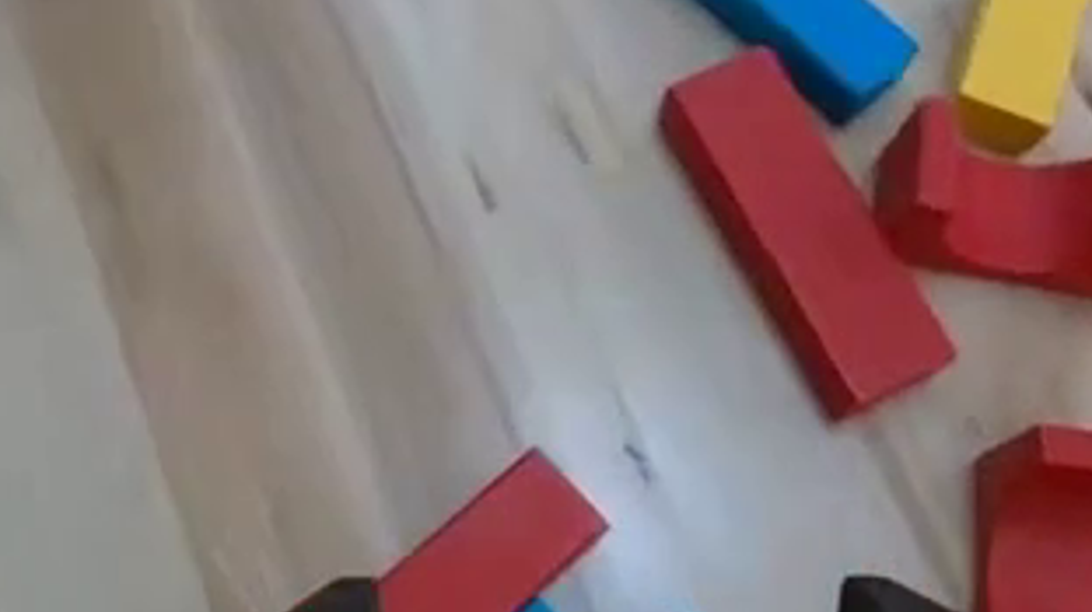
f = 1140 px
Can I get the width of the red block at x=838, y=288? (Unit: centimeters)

3.3 cm

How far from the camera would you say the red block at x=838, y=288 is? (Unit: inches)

10.4 in

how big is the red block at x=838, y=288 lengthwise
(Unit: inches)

3.5 in

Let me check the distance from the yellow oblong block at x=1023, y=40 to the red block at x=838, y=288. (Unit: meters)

0.085 m

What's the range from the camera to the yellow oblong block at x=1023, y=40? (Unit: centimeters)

28.2 cm

